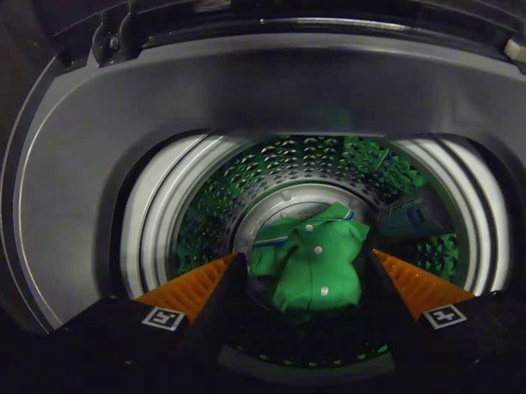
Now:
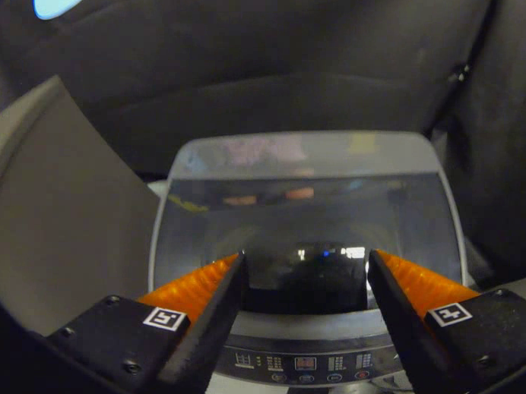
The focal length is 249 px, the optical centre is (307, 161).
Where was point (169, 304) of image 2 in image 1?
on the gripper
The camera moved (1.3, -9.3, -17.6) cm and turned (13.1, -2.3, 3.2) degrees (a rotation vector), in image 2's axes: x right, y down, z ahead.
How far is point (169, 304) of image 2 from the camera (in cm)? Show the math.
Same point in image 1: it moves with the camera, so can't triangulate
Depth ~ 8.3 cm
